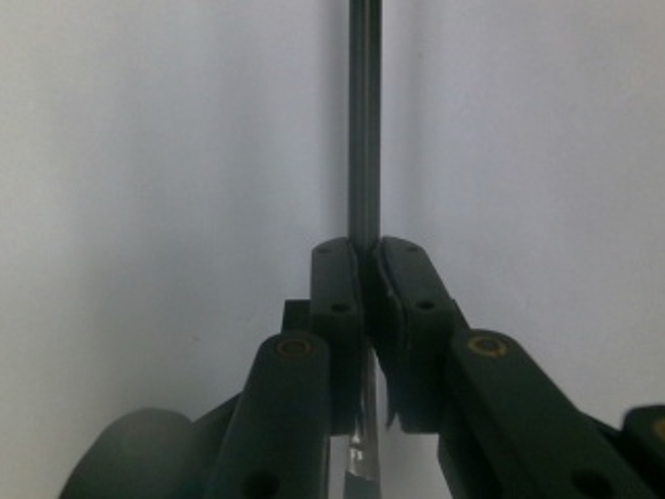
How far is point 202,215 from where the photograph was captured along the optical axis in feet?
0.418

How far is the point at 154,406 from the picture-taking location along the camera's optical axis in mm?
127

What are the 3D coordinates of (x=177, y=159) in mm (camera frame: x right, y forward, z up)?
(-44, 127, 26)

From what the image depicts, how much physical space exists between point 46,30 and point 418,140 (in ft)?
0.365

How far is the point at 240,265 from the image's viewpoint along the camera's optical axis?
0.127 m

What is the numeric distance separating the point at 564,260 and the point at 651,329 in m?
0.031

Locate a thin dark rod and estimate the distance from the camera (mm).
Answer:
[364,125], 103 mm

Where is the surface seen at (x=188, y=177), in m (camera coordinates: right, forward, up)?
(-0.041, 0.127, 0.020)

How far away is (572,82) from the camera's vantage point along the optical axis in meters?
0.128

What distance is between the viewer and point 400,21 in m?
0.128

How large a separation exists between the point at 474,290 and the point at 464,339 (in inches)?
2.39

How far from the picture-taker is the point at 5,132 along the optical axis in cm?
12.7

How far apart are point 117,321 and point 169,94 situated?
0.066 m

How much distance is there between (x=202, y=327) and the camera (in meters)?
0.127

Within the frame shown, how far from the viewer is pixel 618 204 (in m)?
0.128
